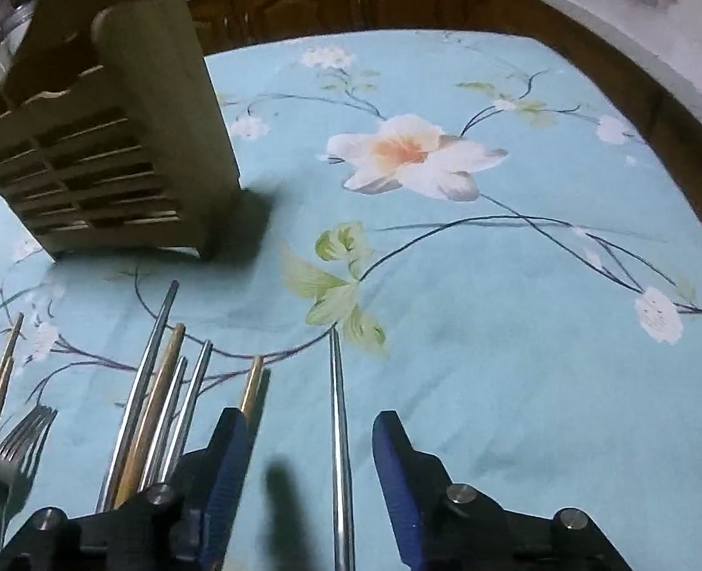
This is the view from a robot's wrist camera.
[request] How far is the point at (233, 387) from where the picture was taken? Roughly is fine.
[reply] Approximately 16cm.
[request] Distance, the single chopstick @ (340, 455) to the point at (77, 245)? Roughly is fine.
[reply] Approximately 22cm.
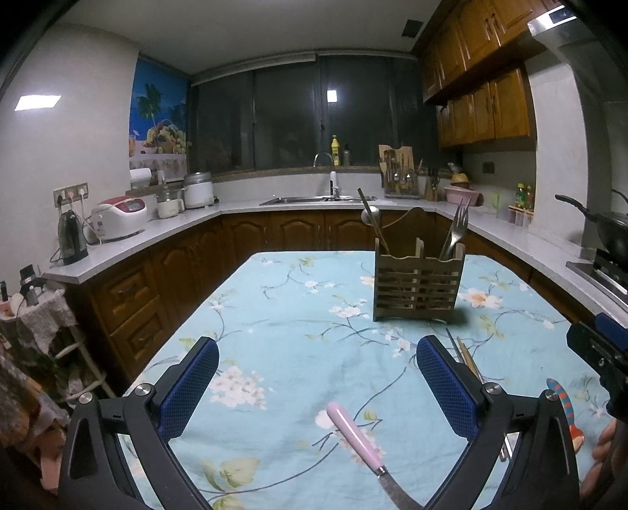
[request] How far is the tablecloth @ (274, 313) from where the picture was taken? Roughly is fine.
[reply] Approximately 50cm.
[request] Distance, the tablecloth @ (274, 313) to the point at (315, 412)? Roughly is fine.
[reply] Approximately 26cm.
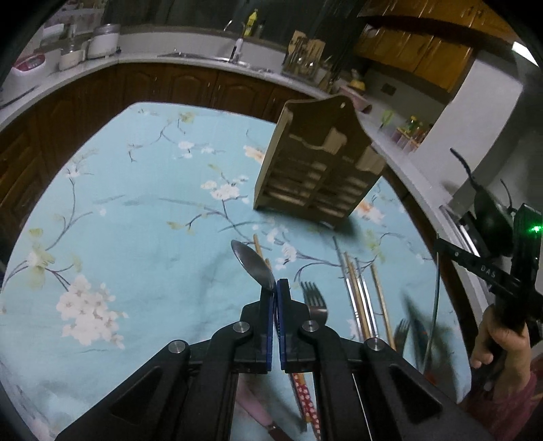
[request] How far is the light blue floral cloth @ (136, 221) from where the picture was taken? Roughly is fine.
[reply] Approximately 19cm.
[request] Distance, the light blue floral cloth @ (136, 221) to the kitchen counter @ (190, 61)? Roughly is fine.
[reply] Approximately 130cm.
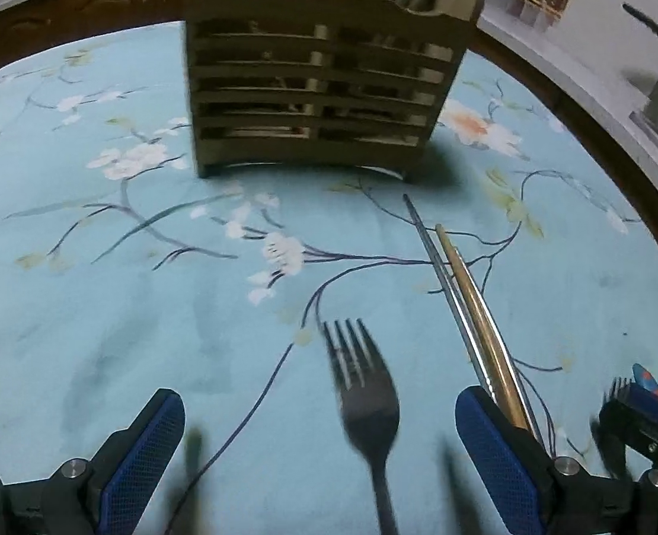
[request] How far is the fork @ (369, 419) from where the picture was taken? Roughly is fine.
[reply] Approximately 15cm.
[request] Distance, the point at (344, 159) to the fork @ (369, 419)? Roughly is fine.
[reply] Approximately 17cm.
